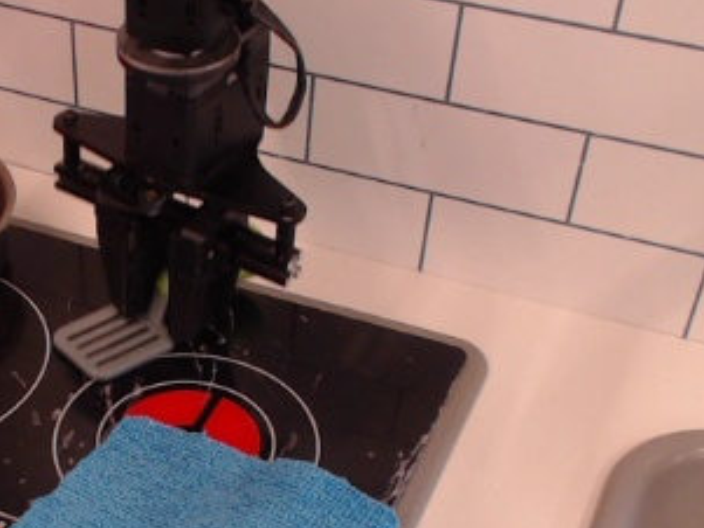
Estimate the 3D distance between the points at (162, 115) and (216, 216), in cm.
3.9
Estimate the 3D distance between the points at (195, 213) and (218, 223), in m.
0.02
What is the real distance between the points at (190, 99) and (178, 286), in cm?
7.0
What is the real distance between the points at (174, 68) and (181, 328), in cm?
10.1
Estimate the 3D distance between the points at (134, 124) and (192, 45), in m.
0.04
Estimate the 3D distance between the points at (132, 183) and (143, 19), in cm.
6.8
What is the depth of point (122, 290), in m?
0.51
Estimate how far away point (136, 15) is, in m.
0.44
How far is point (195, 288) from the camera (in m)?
0.49
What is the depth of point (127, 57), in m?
0.44
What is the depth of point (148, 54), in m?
0.44
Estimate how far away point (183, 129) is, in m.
0.46
